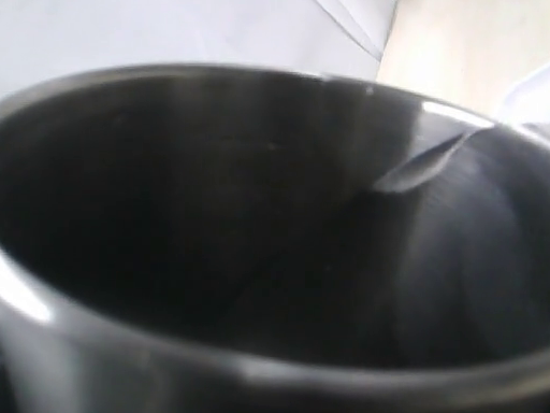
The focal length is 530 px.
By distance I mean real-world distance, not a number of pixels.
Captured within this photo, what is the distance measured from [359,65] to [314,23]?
0.090 metres

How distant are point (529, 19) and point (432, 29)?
0.197m

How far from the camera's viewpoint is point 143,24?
57.4 cm

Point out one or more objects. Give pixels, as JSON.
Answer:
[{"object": "cup", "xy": [249, 283]}]

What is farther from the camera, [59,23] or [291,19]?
[291,19]

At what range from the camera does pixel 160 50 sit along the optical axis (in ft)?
1.882

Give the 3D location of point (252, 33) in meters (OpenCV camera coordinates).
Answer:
(-0.028, -0.221, 0.673)

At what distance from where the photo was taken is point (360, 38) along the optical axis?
31.59 inches

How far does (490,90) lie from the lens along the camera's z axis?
1.605ft

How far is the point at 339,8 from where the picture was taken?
2.613 feet

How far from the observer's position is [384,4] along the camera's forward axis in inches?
34.17

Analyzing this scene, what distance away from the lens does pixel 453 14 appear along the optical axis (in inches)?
26.02

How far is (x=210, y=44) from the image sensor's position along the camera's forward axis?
24.47 inches

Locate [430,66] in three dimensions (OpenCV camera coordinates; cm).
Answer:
(18.5, -16.7, 63.2)

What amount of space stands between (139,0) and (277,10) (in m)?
0.211

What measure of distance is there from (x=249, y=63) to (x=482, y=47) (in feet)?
0.867

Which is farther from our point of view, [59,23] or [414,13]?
[414,13]
